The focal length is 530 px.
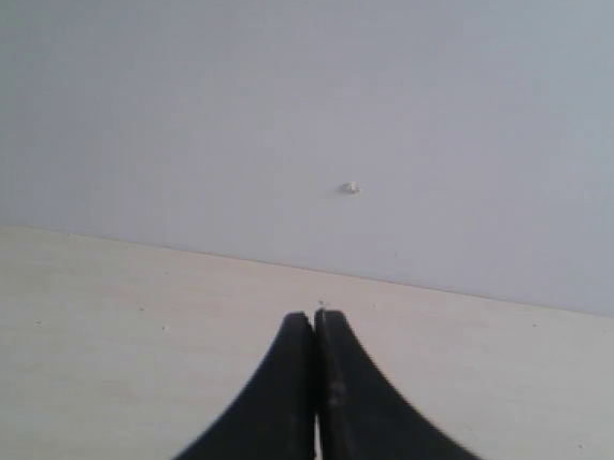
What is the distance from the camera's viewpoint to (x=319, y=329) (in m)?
0.106

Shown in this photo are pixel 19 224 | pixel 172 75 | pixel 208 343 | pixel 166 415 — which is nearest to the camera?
pixel 166 415

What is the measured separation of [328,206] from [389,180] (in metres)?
0.083

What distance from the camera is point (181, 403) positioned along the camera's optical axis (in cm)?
43.7

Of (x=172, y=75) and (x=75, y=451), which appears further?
(x=172, y=75)

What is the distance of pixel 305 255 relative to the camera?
69.3cm

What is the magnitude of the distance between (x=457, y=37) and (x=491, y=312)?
357 millimetres

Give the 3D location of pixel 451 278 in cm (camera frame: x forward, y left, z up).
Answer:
(72.2, -19.5, -6.6)

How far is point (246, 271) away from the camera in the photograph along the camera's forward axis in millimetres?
670

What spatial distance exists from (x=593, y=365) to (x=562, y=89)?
32.5 cm

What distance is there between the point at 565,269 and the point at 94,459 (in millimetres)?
614

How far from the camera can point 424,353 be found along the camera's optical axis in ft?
1.911

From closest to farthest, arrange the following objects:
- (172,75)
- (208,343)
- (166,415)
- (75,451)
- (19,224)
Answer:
(75,451) < (166,415) < (208,343) < (172,75) < (19,224)

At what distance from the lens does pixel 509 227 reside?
68.8cm

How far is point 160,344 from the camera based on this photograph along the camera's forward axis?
50.2 cm

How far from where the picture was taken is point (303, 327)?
0.108m

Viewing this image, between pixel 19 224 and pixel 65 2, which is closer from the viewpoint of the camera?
pixel 65 2

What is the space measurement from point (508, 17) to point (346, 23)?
6.84 inches

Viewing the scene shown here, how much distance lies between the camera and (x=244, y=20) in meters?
0.553

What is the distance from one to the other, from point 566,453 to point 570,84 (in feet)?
1.278

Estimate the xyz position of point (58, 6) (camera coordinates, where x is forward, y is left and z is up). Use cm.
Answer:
(54.0, 25.5, 22.9)

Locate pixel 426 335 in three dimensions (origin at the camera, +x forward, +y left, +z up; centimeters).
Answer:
(61.8, -13.8, -12.2)

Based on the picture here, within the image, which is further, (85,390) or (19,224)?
(19,224)
